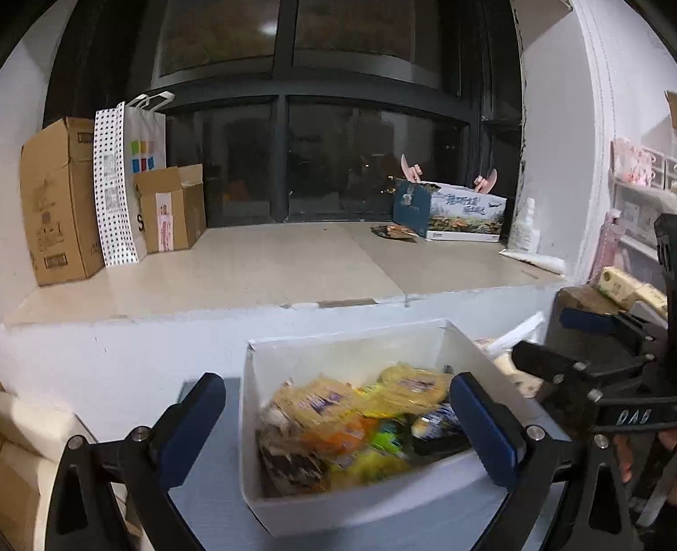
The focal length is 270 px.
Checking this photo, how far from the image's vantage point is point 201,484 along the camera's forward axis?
22.3 cm

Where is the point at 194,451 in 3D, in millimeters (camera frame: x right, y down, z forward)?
(-52, 61, 72)

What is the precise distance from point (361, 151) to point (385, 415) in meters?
0.82

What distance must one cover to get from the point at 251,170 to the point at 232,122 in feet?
0.59

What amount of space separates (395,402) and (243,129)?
0.85 metres

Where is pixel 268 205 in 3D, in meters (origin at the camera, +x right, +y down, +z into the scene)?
(-0.232, -0.232, 0.864)

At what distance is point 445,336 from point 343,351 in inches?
6.22

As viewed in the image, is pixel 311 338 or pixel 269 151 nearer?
pixel 311 338

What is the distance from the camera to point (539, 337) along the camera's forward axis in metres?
0.59

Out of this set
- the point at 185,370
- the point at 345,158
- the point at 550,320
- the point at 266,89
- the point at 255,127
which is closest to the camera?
the point at 185,370

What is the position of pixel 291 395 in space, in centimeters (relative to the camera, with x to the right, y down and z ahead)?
(-5.6, 13.9, 29.2)

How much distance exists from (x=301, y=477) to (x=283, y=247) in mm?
504

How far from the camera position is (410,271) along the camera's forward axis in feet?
1.71

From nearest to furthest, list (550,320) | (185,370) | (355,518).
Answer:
(355,518), (185,370), (550,320)

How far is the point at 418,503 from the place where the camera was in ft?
0.67

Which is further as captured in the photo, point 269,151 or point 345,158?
point 345,158

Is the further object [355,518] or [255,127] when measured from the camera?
[255,127]

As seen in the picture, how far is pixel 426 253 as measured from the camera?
0.63 metres

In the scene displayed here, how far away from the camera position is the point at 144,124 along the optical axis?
51.3 cm

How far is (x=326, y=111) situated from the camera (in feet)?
2.57

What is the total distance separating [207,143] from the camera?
73.6cm

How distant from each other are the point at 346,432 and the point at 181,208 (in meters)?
0.60

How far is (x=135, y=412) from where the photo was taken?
389mm
